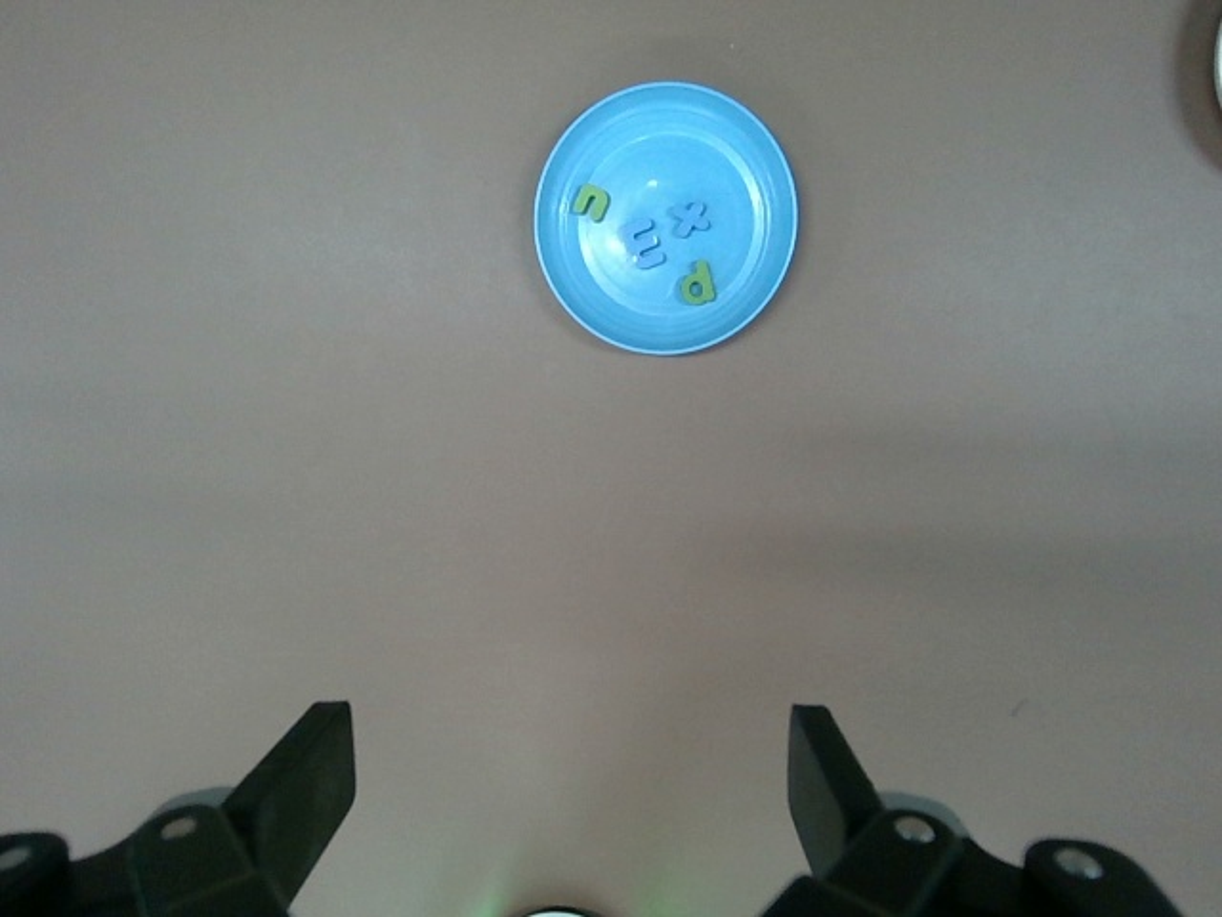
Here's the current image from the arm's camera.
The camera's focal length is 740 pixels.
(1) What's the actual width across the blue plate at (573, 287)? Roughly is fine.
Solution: 20 centimetres.
